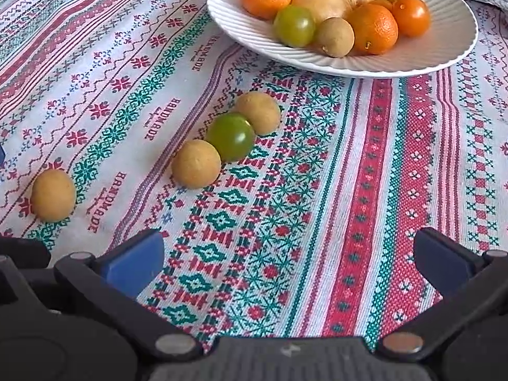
[request] Estimate the green tomato seen at x=232, y=135's real width, not how big it looks in the image. Measure in cm. Tell me briefly.
[reply] Probably around 2.3 centimeters.
[request] Distance from the white plate seen at x=451, y=37 to the green tomato seen at x=232, y=135, in cm? Tell me briefly.
[reply] Straight line: 17.8 centimeters.
[request] What's the depth of the white plate in this frame, in cm? Tell me briefly.
[reply] 26.4 centimeters, roughly.
[request] Need depth of the green tomato seen at x=232, y=135 from the camera. Measure in cm. Tell me briefly.
[reply] Roughly 20.9 centimeters.
